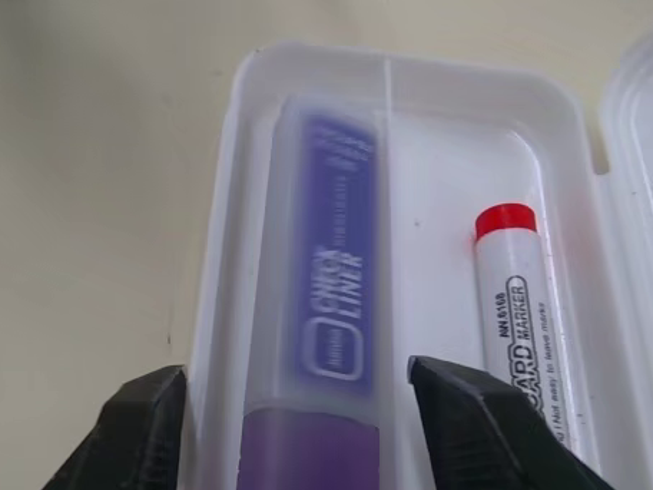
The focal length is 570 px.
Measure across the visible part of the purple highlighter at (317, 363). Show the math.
True size ≈ 2.4 cm
Opposite edges: (250, 358), (374, 368)
Size in pixels = √((374 − 250)² + (368 − 358)²) = 124 px
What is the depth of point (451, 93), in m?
0.154
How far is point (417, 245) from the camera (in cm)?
13.7
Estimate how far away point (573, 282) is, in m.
0.134
